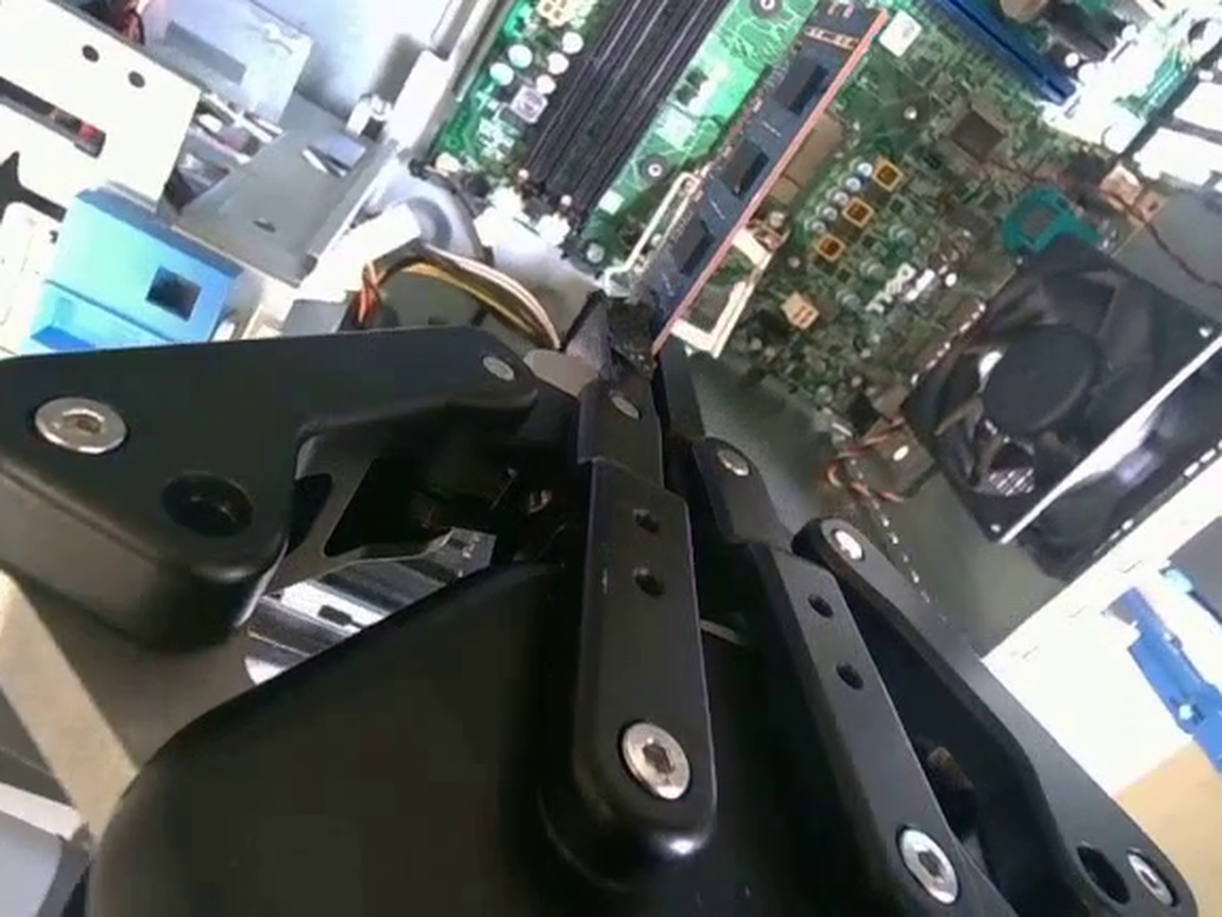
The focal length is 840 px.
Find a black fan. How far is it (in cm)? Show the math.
Pixel: (1091, 385)
Opposite edges: (967, 509), (1174, 301)
Span in pixels = √((1174 - 967)² + (509 - 301)²) = 293 px
Physical span ≈ 9.1 cm
Depth = focal length × physical span / span in pixels = 840 × 9.1 / 293 = 26.1 cm
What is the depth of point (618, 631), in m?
0.075
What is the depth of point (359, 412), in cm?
9.3
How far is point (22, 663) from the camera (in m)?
0.066
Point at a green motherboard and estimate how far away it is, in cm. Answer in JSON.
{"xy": [930, 175], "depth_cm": 35.4}
